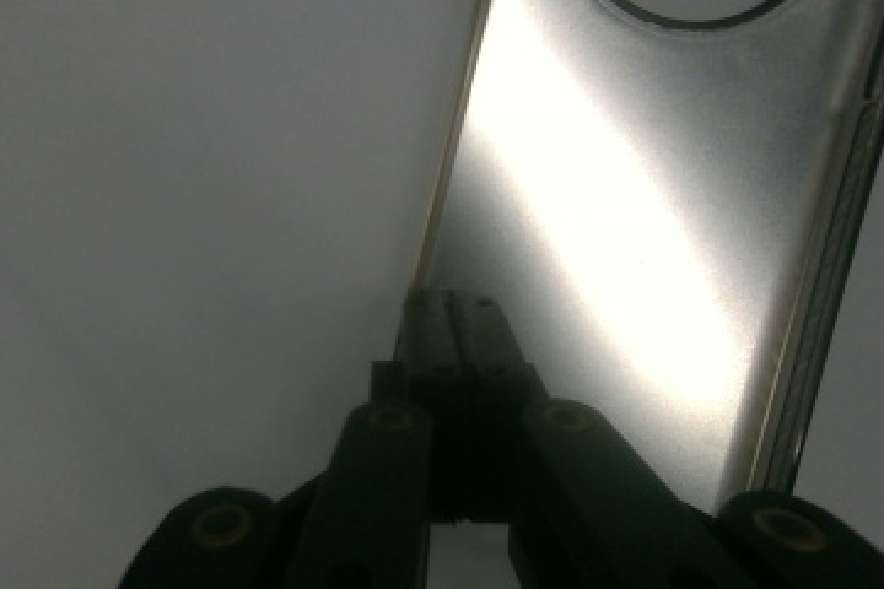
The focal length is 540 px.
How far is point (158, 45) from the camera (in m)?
0.116
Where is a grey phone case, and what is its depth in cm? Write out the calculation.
Position in the image: (659, 165)
Endpoints: (447, 157), (845, 265)
Apparent size = √((845 − 447)² + (265 − 157)²) = 412 px
Real size ≈ 9.2 cm
Distance = focal length × real size / apparent size = 540 × 9.2 / 412 = 12.1 cm
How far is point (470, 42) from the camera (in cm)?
11.6
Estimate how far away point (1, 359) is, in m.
0.125
